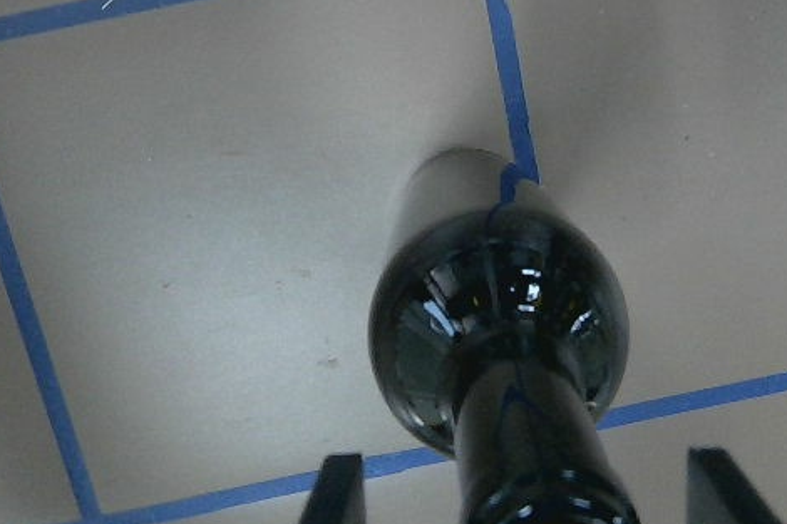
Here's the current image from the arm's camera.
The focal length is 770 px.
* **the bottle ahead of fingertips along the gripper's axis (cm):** 2.4
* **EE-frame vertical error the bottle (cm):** up 2.6
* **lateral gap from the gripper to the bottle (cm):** left 0.4
